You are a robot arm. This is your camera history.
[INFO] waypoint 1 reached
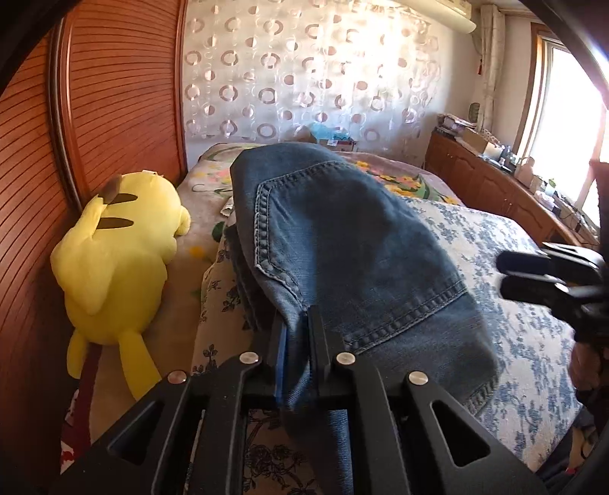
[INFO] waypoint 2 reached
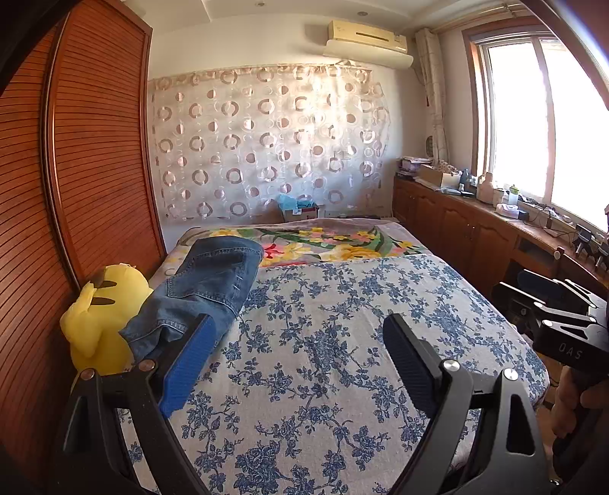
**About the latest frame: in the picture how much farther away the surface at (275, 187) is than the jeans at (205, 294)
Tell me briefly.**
The surface at (275, 187) sits 172.4 cm further back.

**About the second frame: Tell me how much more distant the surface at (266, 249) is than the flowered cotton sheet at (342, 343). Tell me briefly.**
88.6 cm.

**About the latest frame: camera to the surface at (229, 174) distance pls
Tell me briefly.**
I'd say 192.2 cm.

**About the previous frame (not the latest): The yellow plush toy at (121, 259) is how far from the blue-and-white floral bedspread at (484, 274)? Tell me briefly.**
roughly 56.6 cm

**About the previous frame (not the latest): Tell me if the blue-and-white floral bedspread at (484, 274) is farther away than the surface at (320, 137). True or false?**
False

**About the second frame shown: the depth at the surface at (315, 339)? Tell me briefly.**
About 32.8 cm.

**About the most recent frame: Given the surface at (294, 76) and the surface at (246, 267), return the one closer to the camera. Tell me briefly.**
The nearer one is the surface at (246, 267).

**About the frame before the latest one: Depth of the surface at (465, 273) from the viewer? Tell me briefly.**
Looks like 24.9 cm.

